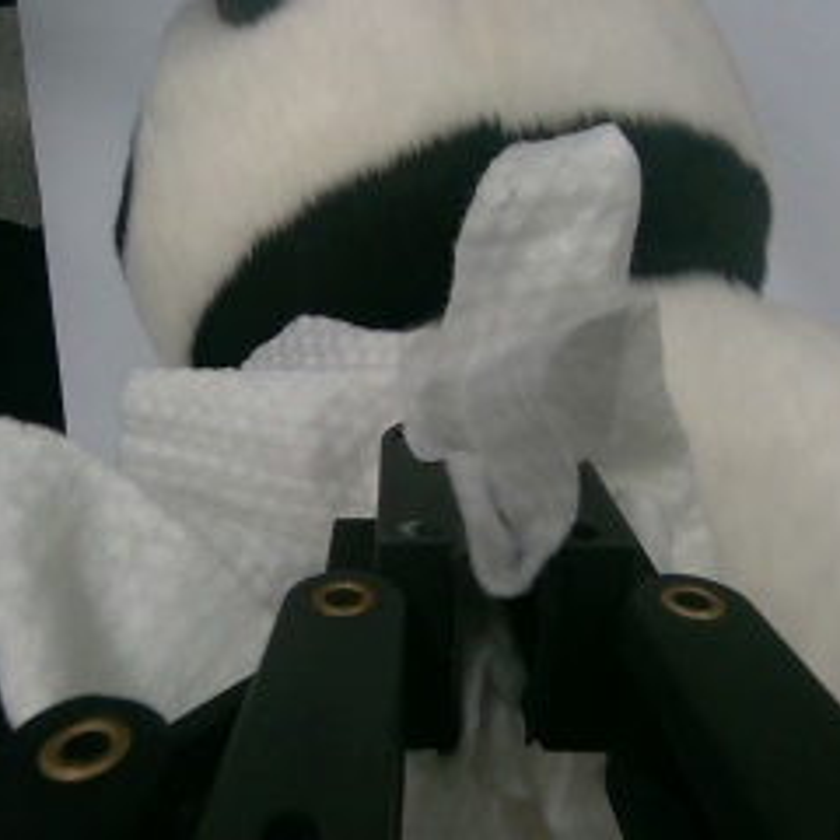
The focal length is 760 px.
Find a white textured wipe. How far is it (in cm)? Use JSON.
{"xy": [533, 379], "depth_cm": 8.9}
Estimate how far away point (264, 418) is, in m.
0.11
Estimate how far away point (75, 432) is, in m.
0.23
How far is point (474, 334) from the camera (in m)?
0.10
